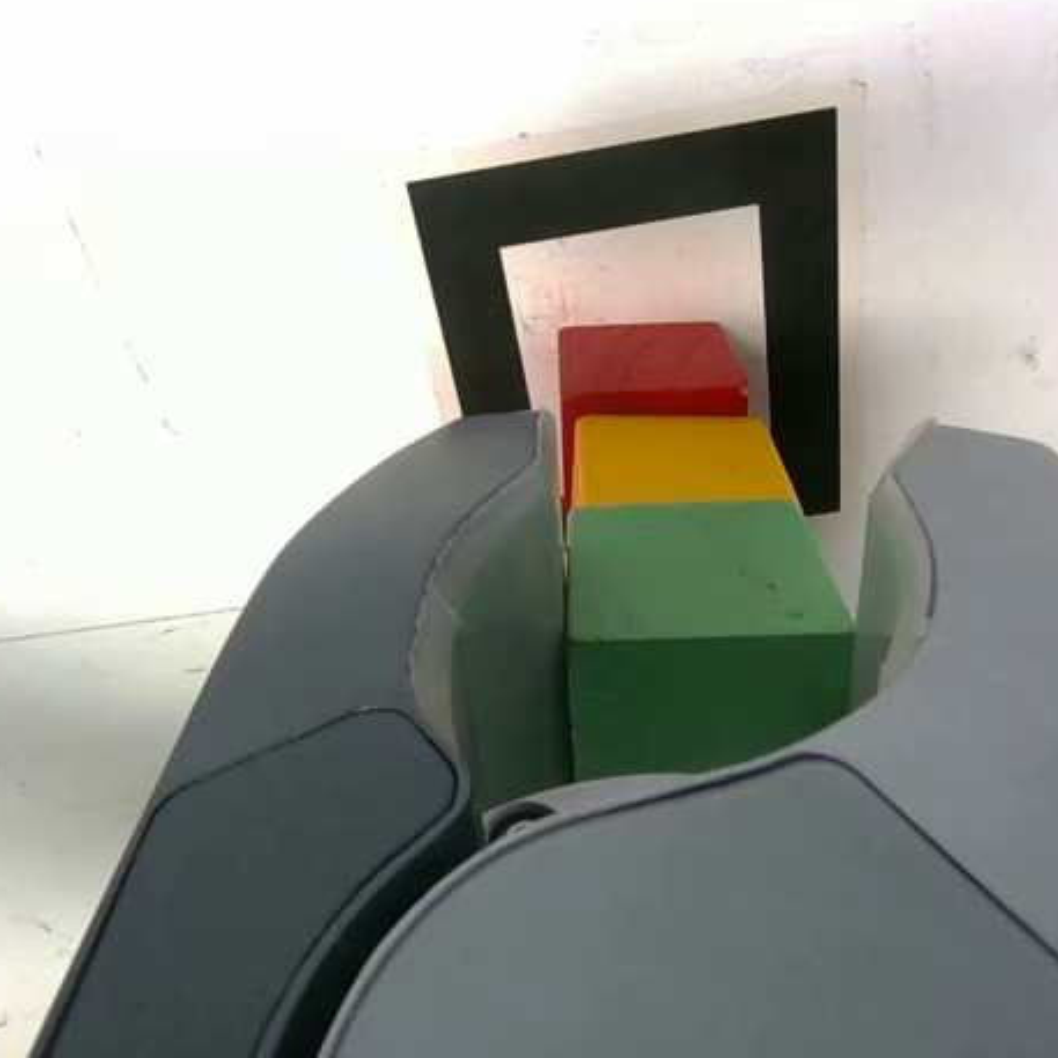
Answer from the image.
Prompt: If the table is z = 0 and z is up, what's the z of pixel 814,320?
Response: 0.0 centimetres

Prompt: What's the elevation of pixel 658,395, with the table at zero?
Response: 3.7 centimetres

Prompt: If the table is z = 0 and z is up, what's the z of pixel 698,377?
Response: 3.2 centimetres

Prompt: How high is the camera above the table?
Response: 21.4 centimetres

